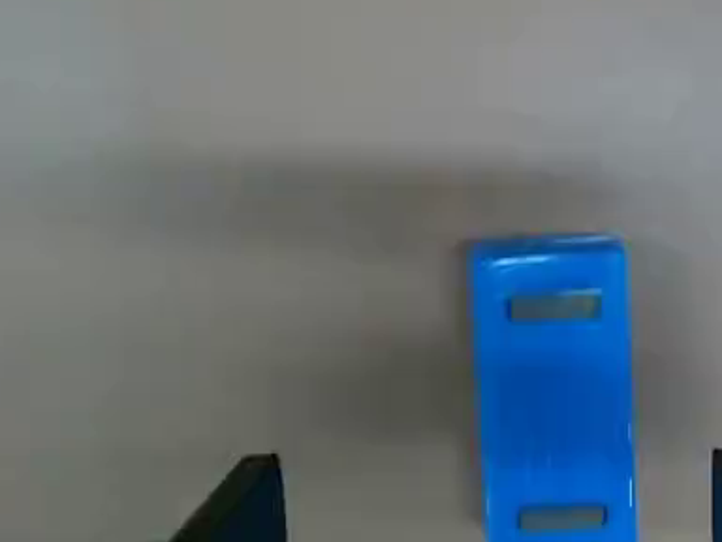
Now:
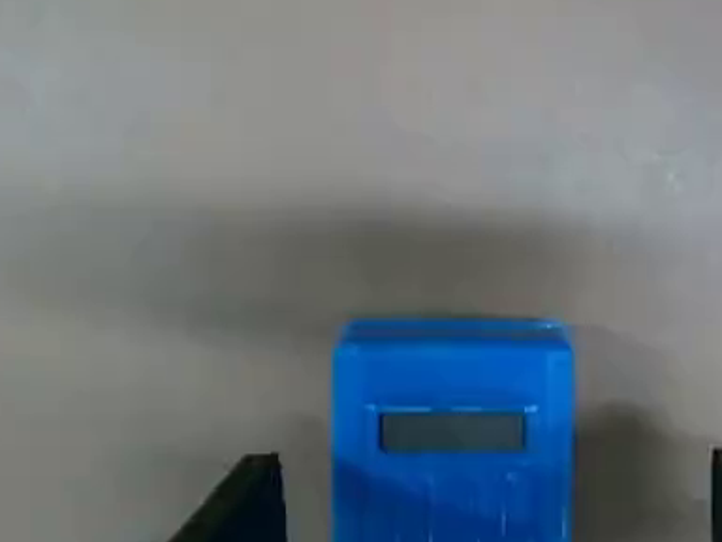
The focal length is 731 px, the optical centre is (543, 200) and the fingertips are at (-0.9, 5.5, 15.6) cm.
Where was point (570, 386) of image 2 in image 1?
[625, 285]
